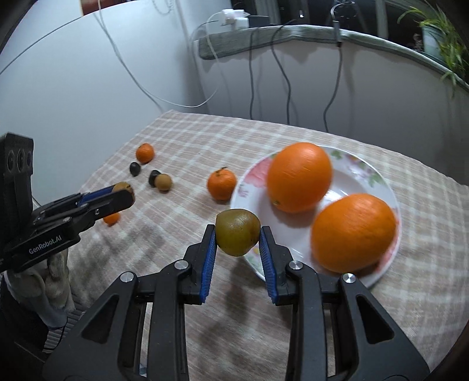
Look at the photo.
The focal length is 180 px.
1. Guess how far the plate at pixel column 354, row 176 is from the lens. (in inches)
Maybe 7.2 in.
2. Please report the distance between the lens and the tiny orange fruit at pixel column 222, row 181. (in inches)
8.1 in.
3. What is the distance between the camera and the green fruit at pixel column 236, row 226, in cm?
The camera is 10.6 cm from the green fruit at pixel column 236, row 226.
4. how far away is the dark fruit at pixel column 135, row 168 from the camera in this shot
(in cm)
Roughly 28.8 cm.
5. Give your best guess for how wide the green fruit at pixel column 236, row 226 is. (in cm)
I'd say 2.8 cm.
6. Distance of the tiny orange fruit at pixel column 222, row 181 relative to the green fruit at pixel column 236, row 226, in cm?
I'd say 10.6 cm.
